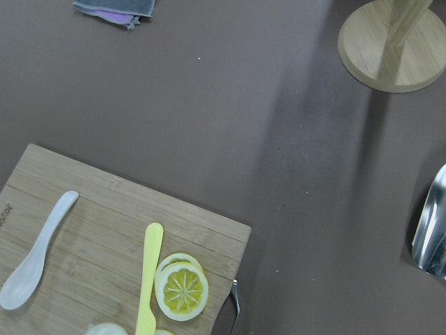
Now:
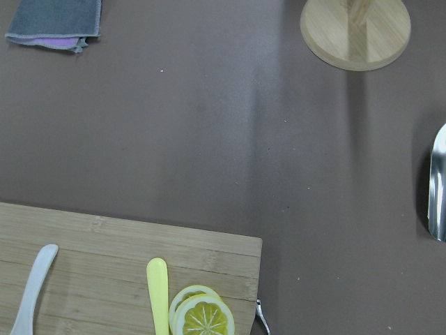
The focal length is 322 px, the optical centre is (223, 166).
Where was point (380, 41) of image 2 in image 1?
[413, 66]
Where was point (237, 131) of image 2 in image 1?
[254, 127]
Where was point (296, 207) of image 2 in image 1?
[291, 207]
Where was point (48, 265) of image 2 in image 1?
[67, 208]
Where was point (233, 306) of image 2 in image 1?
[211, 280]
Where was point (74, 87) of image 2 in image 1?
[121, 60]
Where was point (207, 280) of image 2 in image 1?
[194, 252]
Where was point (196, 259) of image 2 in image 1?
[189, 231]
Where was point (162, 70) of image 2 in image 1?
[199, 58]
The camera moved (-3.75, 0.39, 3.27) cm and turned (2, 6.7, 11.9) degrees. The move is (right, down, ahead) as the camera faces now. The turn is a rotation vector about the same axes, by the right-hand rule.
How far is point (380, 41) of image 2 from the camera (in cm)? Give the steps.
Match in image 1: (413, 66)
Lens distortion: small
Corrected for the turn = (413, 66) rotated by (-2, -6.7, -11.9) degrees = (342, 52)
Shift in x = 342 - 380 = -38 px
Pixels from centre = 342 - 223 = 119 px
Depth = (focal length * move right - pixels from centre * move ahead) / shift = (322 * (-3.75) - 119 * 3.27) / (-38) = (-1207.5 - 389.13) / (-38) = -1596.63 / (-38) = 42.0 cm
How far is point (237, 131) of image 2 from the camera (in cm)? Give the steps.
Match in image 1: (254, 127)
Lens distortion: small
Corrected for the turn = (254, 127) rotated by (-2, -6.7, -11.9) degrees = (209, 137)
Shift in x = 209 - 237 = -28 px
Pixels from centre = 209 - 223 = -14 px
Depth = (focal length * move right - pixels from centre * move ahead) / shift = (322 * (-3.75) - (-14) * 3.27) / (-28) = (-1207.5 - (-45.78)) / (-28) = -1161.72 / (-28) = 41.5 cm
